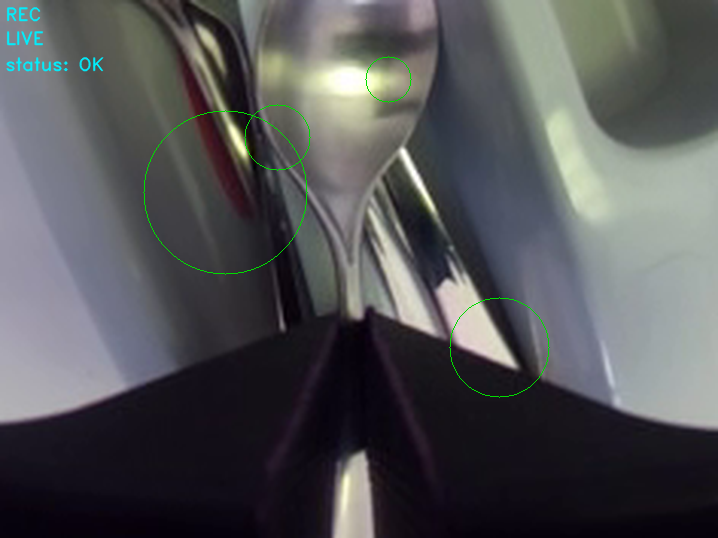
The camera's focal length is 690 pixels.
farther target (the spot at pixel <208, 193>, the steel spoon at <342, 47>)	the spot at pixel <208, 193>
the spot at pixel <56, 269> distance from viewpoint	11.9 cm
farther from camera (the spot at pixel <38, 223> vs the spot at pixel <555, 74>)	the spot at pixel <38, 223>
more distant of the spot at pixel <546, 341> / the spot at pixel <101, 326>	the spot at pixel <546, 341>
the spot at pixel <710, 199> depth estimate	10.0 cm
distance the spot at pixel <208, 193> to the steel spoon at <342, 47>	3.8 cm
